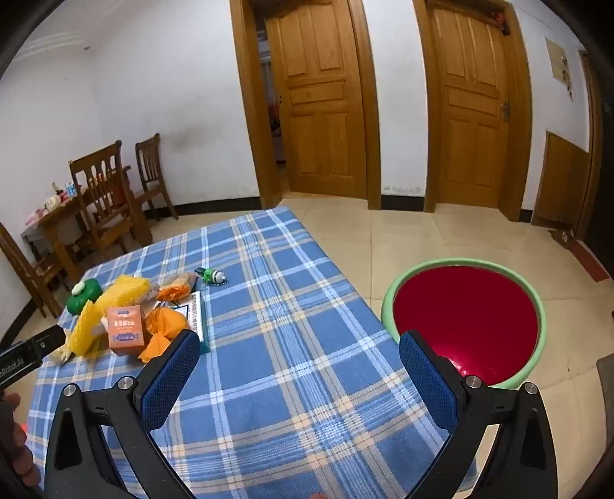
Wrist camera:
Question: How far off is the spot at (289, 265) from the spot at (202, 81)? Give it in mm. Tell me briefly.
Answer: approx 1974 millimetres

Question: How far off is the spot at (241, 204) from the spot at (466, 301)? Give it in mm. Tell me briefly.
Answer: approx 1945 millimetres

Question: How far off is the spot at (411, 438) from the spot at (162, 248)? Give it in mm. Tell me briefly.
Answer: approx 528 millimetres

Question: At what distance from the camera does the spot at (289, 265) appear? Give it in mm. Tell me briefly.
Answer: The spot at (289, 265) sits about 341 millimetres away.

Question: What margin of depth does the spot at (241, 204) have over the spot at (466, 301)? Give it in mm. Tell me briefly.
Answer: The spot at (241, 204) is 1661 millimetres farther back.

Question: Which is the closer of the two, the spot at (162, 248) or the spot at (418, 105)? Tell me briefly.
Answer: The spot at (162, 248) is nearer the lens.

